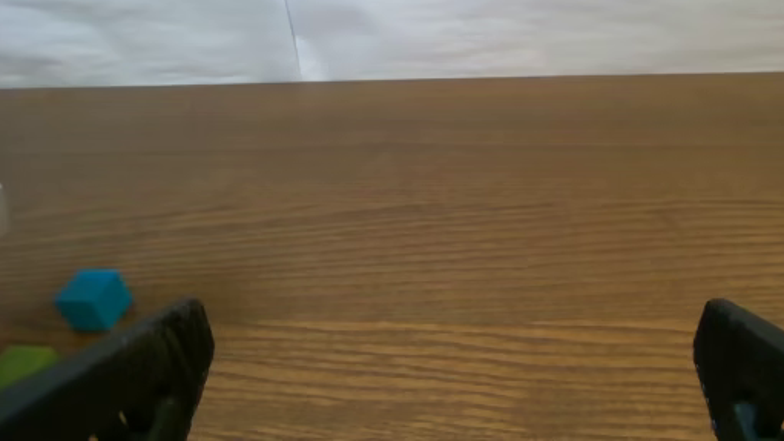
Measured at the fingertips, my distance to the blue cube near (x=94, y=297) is 309 millimetres.
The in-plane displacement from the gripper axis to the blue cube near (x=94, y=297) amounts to 225 millimetres to the left and 142 millimetres down.
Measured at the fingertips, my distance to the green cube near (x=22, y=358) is 291 millimetres.
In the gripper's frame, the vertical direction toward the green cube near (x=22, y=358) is down.
